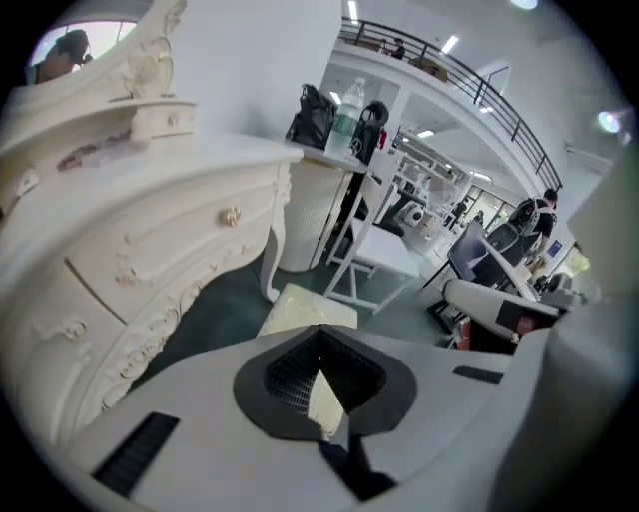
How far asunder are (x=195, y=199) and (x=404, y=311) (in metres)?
1.345

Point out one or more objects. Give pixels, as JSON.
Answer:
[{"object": "stool", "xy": [305, 307]}]

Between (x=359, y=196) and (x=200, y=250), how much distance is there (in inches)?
31.50

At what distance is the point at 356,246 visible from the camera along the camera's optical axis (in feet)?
2.099

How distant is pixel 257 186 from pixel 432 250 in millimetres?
2814

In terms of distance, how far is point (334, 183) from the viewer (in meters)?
0.627

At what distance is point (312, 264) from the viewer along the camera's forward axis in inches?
40.20

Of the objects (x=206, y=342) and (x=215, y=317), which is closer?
(x=206, y=342)

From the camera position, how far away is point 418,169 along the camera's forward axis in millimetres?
2526

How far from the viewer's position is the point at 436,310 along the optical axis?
41.80 inches

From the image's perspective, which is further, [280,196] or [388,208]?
[388,208]

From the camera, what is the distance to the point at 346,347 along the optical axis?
0.253 feet

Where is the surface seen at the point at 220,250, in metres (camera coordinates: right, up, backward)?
(-0.167, 0.007, -0.236)

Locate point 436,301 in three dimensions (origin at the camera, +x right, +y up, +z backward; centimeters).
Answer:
(122.0, -47.3, -124.7)

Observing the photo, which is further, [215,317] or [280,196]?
[215,317]

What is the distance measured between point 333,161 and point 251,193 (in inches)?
15.46

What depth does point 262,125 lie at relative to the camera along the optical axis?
0.670 m

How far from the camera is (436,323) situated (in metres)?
1.042
